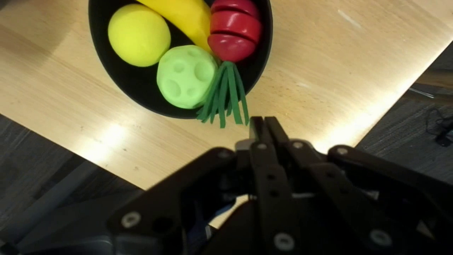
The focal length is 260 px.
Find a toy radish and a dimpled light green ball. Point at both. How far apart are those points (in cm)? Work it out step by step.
Toy radish: at (233, 39), depth: about 23.9 cm
Dimpled light green ball: at (188, 66), depth: about 24.2 cm
Gap in the image plane: about 4.9 cm
Depth gap = 24.2 - 23.9 = 0.3 cm
Distance = sqrt(gap in the image plane^2 + depth gap^2) = sqrt(4.9^2 + 0.3^2) = 4.9 cm
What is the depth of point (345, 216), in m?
0.075
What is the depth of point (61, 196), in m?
1.090
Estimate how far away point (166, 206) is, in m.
0.087
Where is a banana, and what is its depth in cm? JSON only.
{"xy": [186, 12], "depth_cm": 24.7}
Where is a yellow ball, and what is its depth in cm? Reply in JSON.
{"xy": [139, 31], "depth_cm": 24.1}
